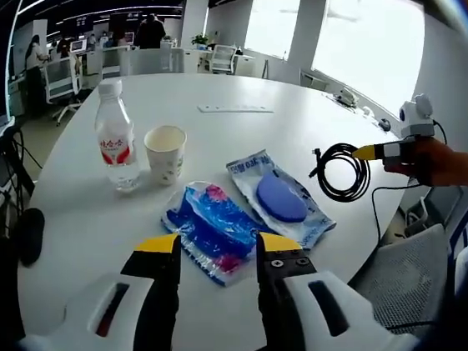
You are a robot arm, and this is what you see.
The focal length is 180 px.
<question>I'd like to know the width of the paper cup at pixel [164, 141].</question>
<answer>about 5.4 cm</answer>
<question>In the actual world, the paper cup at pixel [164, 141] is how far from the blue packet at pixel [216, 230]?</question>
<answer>about 17.1 cm</answer>
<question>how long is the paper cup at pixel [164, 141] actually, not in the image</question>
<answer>about 9.8 cm</answer>
